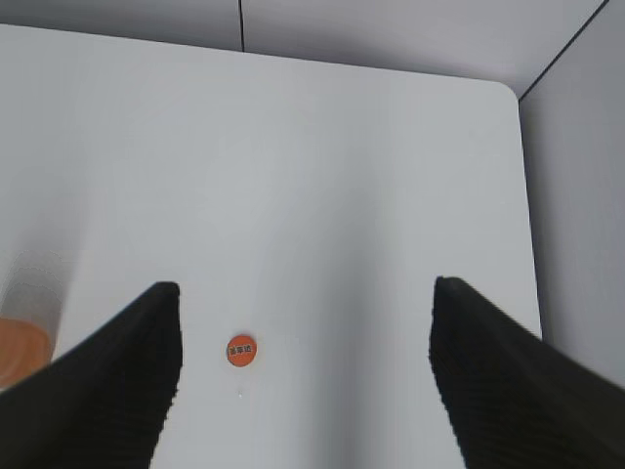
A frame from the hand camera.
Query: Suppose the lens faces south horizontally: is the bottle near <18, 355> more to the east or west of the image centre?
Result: east
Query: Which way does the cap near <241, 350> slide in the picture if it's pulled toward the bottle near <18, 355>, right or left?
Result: left
